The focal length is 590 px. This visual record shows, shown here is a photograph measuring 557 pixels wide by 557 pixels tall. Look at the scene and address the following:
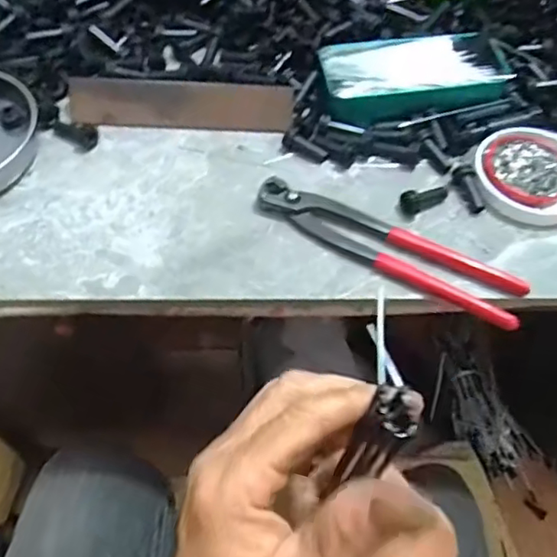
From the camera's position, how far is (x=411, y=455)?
3.419ft

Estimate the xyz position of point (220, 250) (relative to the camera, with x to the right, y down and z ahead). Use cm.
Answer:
(-4.1, -2.0, 42.2)

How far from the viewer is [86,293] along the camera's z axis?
1.311 ft

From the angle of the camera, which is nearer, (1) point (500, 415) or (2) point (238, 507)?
(2) point (238, 507)

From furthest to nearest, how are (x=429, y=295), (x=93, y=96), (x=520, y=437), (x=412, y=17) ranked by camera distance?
(x=520, y=437) > (x=412, y=17) > (x=93, y=96) > (x=429, y=295)

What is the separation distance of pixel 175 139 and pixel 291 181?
4.10 inches

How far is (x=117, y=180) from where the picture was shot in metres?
0.46

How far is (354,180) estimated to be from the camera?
0.46 m

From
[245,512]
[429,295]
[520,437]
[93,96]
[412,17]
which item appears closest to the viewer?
[245,512]

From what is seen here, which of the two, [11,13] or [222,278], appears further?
[11,13]

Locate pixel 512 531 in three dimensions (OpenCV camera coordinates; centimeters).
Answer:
(42.0, 45.4, 105.5)

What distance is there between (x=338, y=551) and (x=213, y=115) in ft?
1.25

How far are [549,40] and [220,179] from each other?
1.067 feet

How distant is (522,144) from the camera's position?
1.564 feet

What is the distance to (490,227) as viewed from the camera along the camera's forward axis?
440mm

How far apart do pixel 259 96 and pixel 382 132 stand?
0.343ft

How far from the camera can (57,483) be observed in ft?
1.74

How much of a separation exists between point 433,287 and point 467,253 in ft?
0.18

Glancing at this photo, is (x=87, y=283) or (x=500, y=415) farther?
(x=500, y=415)

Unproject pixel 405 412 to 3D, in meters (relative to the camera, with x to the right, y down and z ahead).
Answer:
(0.041, 0.044, 0.191)

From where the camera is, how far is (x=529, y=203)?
1.457 ft

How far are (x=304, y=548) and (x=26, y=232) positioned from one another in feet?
1.05

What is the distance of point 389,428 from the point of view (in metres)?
0.19
